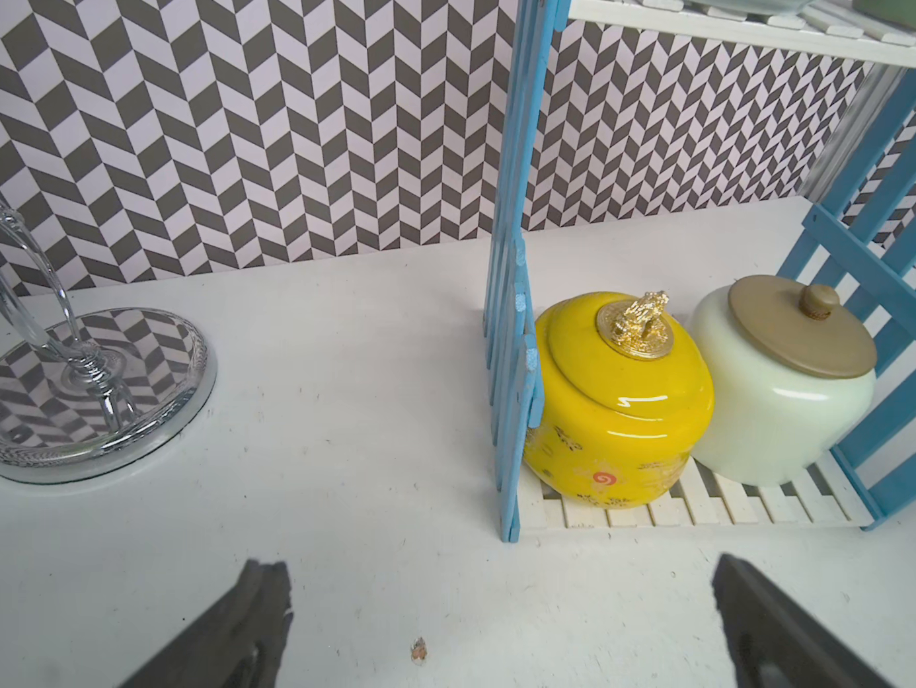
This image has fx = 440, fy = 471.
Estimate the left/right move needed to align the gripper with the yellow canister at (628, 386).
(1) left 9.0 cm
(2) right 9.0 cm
2
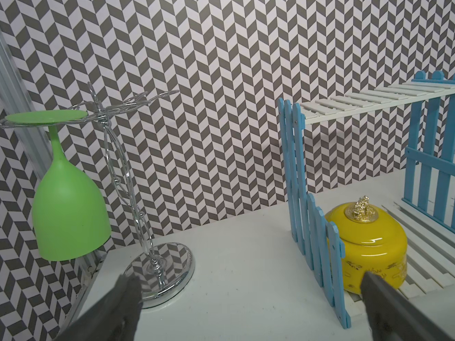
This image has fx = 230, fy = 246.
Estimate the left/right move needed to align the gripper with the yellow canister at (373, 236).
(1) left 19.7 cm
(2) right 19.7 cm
2
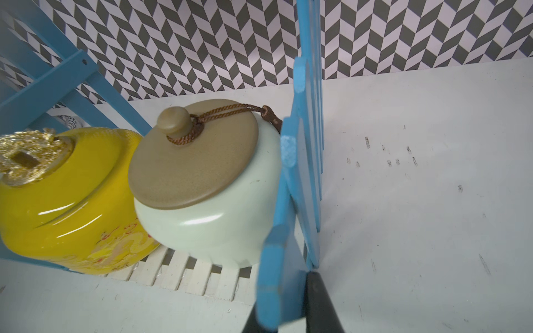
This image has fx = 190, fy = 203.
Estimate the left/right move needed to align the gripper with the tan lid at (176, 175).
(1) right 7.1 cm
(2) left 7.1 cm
2
